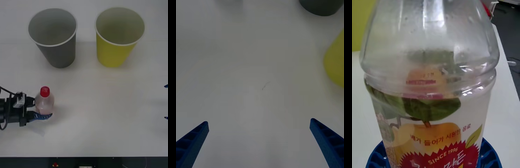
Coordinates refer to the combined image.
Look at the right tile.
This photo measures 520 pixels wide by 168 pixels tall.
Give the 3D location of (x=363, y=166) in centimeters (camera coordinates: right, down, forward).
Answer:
(-10.2, 11.6, 18.5)

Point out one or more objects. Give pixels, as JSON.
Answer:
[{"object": "labelled bottle", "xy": [429, 83]}]

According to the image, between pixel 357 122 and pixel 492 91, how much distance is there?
306mm

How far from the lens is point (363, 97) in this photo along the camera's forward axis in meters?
0.27

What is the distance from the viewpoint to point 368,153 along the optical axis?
0.652 feet

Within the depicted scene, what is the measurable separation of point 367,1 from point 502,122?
40.6 centimetres

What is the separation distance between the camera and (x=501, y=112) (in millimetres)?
301

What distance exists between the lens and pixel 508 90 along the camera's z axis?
36.3cm

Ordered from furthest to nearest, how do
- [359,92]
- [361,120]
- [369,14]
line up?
[369,14] > [359,92] > [361,120]

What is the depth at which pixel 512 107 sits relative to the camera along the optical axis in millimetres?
319

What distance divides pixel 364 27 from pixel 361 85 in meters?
0.16

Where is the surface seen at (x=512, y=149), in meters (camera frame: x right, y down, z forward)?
(0.138, 0.118, 0.242)

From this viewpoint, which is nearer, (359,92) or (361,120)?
(361,120)

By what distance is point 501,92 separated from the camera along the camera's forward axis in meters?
0.35

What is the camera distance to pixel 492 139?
249 millimetres

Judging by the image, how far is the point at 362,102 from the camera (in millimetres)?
263
